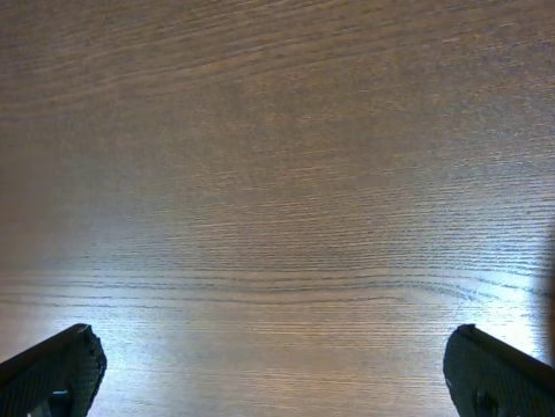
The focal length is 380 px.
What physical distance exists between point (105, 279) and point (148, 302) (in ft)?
0.143

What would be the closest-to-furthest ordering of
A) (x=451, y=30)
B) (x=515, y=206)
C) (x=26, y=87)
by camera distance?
(x=451, y=30) → (x=515, y=206) → (x=26, y=87)

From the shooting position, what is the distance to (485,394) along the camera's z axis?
0.265 ft

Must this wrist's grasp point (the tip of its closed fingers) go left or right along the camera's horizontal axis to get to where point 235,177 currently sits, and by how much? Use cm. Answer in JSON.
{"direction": "left", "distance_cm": 2.9}

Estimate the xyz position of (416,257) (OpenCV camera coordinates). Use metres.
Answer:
(0.096, 0.034, 0.259)

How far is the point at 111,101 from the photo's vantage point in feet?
0.898

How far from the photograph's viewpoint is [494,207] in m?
0.239

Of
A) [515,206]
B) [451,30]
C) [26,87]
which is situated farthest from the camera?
[26,87]

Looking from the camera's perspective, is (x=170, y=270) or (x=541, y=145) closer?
(x=541, y=145)

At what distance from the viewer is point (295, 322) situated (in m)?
0.297

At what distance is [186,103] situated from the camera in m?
0.262

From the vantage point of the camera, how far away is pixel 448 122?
23.0 centimetres

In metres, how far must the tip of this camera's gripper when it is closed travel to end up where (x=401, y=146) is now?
0.181

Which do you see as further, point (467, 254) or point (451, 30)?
point (467, 254)

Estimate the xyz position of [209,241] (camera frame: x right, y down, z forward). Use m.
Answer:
(-0.053, 0.026, 0.292)

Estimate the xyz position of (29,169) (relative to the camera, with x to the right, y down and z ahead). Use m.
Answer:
(-0.208, -0.032, 0.309)

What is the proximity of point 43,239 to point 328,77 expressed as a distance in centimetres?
28.0

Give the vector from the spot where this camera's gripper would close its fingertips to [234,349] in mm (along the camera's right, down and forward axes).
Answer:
(-35, 85, 223)

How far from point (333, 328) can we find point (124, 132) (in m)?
0.218

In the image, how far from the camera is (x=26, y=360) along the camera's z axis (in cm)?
7.0

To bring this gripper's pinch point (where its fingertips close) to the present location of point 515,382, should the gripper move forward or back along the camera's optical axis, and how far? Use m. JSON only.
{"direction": "back", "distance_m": 0.025}

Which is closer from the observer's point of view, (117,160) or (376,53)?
(376,53)

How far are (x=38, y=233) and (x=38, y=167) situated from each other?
6.1 cm

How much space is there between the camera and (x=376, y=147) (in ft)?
0.798

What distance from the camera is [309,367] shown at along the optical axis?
1.008 ft

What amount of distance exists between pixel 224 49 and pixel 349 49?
81mm

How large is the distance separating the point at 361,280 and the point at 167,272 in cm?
15.6
